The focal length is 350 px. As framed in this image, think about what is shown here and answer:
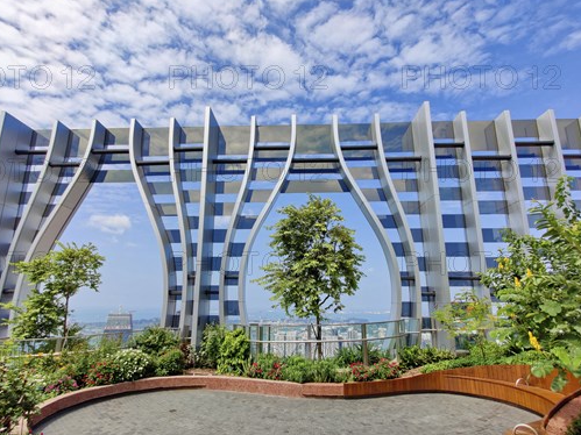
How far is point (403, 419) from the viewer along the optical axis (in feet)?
21.7

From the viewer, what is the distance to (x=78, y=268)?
1378 centimetres

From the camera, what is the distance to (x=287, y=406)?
7.51 m

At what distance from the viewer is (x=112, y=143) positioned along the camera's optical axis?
19.1 meters

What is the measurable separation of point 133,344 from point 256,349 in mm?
4070

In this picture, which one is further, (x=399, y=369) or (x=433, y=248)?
(x=433, y=248)

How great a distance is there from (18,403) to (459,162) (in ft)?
59.5

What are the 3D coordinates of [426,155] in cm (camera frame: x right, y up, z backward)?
(645, 293, -1672)

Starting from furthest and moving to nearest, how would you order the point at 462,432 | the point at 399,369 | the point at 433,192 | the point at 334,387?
1. the point at 433,192
2. the point at 399,369
3. the point at 334,387
4. the point at 462,432

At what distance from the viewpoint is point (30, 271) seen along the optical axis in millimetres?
13520

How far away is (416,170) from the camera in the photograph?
59.6 feet

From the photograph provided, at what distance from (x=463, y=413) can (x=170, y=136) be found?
16.1m

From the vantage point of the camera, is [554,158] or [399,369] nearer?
[399,369]

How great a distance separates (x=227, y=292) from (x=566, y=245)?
15.0 metres

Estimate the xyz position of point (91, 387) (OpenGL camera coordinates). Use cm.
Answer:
(-471, -404, -793)

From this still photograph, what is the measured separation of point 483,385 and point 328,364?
3637mm

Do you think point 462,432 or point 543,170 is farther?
point 543,170

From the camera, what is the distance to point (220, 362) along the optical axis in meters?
10.3

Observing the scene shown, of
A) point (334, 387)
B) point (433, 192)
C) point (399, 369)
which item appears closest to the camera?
point (334, 387)

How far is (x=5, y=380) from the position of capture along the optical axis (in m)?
4.54

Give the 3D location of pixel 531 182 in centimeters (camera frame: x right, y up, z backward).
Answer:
(1167, 170, -1713)

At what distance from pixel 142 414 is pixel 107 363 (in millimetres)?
2487

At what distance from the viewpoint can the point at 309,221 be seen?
36.3 feet
